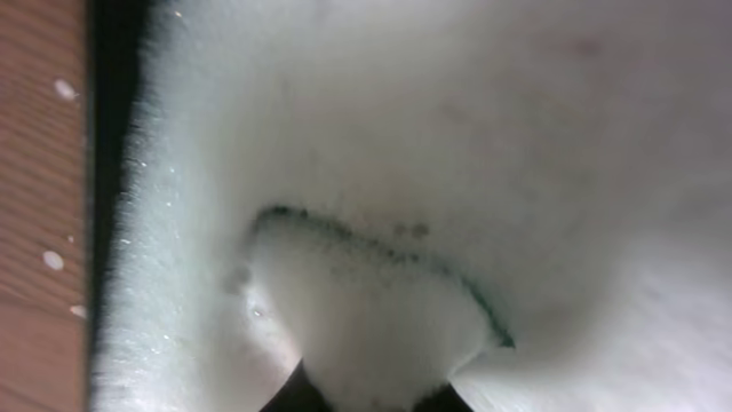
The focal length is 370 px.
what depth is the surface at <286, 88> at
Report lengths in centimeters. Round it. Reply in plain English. The distance from the camera to the surface at <286, 88> is 8 centimeters.
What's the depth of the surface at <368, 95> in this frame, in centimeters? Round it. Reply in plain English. The surface at <368, 95> has a depth from the camera of 8 centimeters.
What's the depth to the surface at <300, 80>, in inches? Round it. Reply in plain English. From the lens, the surface at <300, 80> is about 3 inches away.
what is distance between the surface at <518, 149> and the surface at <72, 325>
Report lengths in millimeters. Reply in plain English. The distance of the surface at <518, 149> from the surface at <72, 325> is about 160 millimeters.
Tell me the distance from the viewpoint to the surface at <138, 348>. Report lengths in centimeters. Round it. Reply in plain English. The z-distance from the camera to the surface at <138, 348> is 13 centimeters.
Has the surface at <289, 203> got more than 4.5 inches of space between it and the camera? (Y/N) N.
